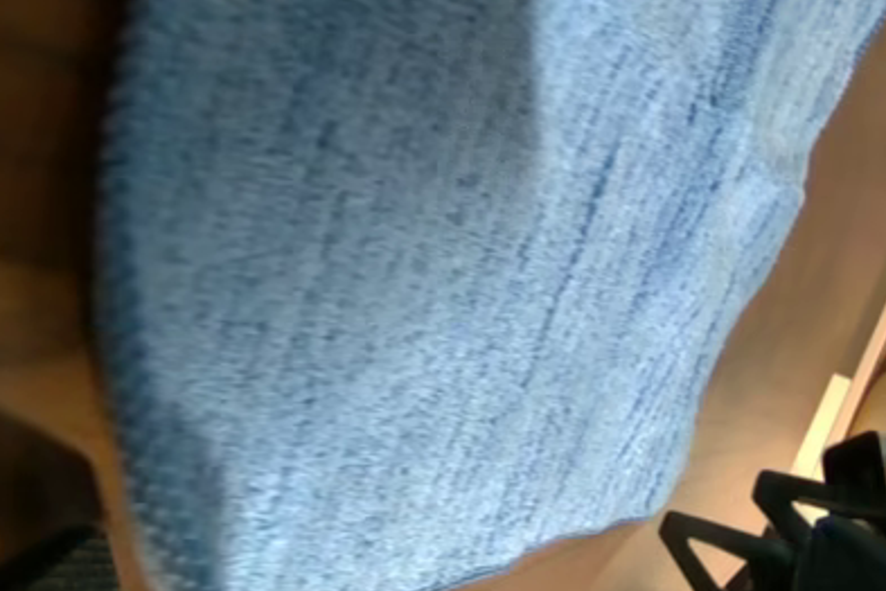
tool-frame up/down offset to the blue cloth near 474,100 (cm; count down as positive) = -4.6
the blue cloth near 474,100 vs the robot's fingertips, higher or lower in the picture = higher
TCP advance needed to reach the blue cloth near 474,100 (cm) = 6.2
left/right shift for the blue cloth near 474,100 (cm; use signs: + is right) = 0.6
